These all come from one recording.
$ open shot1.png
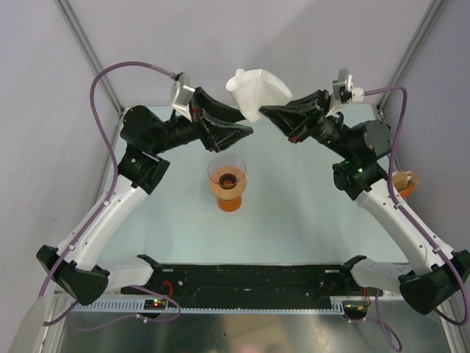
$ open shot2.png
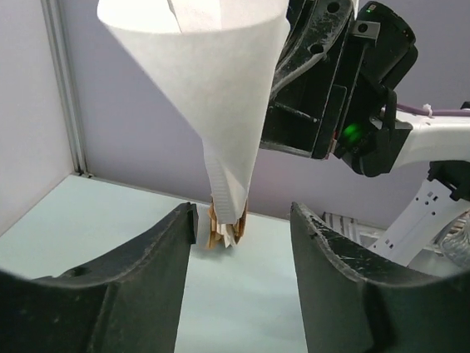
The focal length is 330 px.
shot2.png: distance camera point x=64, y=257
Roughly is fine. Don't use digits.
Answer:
Twenty-eight inches
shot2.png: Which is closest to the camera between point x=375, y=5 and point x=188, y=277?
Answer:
Point x=375, y=5
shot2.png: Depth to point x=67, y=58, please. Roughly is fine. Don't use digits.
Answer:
Thirty-two inches
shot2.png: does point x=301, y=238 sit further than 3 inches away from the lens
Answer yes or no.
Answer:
Yes
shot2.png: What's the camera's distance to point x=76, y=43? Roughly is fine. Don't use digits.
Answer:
Thirty-one inches
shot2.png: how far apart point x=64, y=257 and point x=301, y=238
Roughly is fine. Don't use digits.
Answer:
Twenty-eight inches
